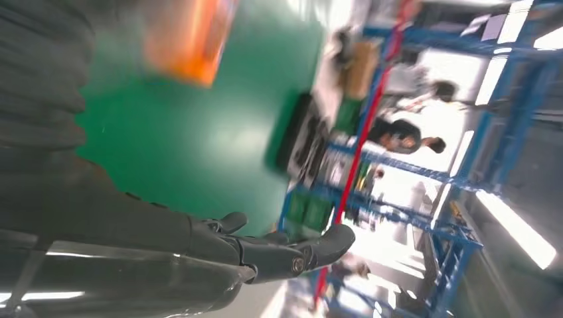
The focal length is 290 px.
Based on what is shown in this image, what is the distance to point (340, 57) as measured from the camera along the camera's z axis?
1.103 meters

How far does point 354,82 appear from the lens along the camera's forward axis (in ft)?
4.107

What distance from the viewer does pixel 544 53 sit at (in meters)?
2.015

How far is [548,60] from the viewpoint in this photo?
201.5 centimetres

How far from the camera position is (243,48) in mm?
532

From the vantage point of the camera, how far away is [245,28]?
1.688 ft

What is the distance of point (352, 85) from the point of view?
126.3 cm
